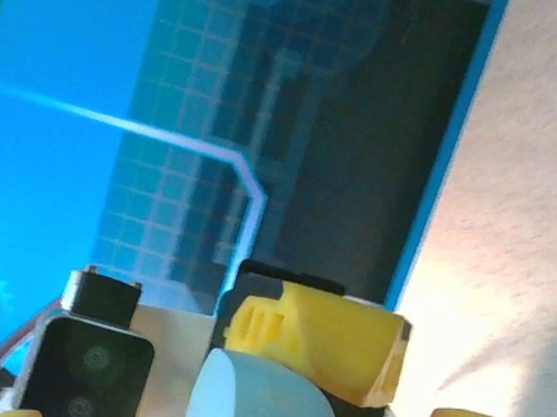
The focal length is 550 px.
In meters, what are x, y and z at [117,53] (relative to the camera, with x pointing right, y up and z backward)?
(-0.208, 0.200, -0.698)

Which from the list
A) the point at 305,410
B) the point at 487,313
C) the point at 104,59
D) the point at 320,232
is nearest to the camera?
the point at 305,410

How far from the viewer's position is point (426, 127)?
76.3cm

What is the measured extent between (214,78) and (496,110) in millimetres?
340

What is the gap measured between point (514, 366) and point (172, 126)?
1.587 ft

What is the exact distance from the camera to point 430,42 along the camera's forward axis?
2.459 ft

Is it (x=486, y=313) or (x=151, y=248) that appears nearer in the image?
(x=486, y=313)

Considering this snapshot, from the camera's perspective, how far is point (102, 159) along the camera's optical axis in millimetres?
710

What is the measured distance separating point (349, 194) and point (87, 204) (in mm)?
355

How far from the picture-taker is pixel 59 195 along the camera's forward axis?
0.707m

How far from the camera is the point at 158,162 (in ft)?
2.360

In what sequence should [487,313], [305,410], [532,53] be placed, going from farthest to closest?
[532,53], [487,313], [305,410]

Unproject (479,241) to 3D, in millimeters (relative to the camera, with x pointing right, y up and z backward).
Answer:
(203, -35, -575)

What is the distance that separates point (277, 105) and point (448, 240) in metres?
0.277

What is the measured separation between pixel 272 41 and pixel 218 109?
11.2 cm

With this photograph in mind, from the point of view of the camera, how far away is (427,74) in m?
0.754

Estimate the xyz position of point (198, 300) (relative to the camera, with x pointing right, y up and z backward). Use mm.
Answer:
(-111, -128, -746)

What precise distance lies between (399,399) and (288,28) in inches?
18.80

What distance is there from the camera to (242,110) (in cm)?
72.6

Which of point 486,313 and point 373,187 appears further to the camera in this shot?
point 373,187

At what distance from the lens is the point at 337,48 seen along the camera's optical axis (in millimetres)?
734

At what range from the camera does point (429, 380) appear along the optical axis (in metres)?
0.578
